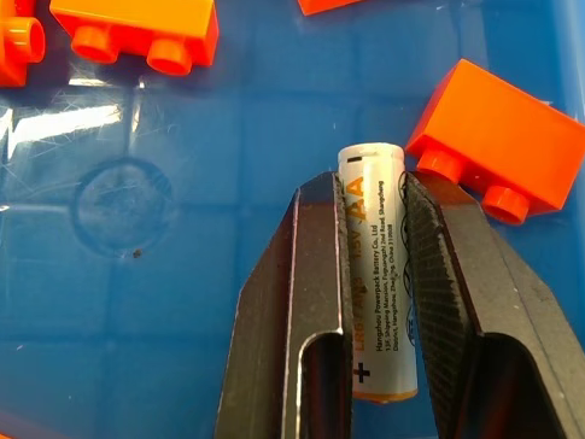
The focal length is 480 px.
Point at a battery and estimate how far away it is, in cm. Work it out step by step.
Position in the image: (372, 168)
Edges: (370, 143), (385, 402)
Apparent size = √((385 - 370)² + (402 - 143)²) = 259 px
Physical size ≈ 4.8 cm
Distance from the camera = focal length × physical size / apparent size = 480 × 4.8 / 259 = 8.9 cm
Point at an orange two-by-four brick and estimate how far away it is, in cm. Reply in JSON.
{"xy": [484, 134], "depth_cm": 10.1}
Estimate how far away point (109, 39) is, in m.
0.105
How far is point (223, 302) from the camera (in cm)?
10.4
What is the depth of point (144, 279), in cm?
10.4
